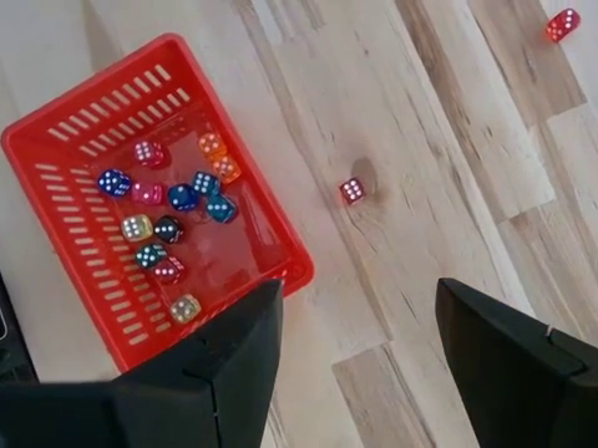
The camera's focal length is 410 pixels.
Query: Find the left/right offset of the dozen dice at <167, 232> relative to the tips of the gripper. Roughly is fine. Don't use digits.
Result: Left by eleven centimetres
Query: how far is the dozen dice at <167, 232> in front of gripper along the direction its pointing
Roughly is fine. Don't use digits.
Result: Fourteen centimetres
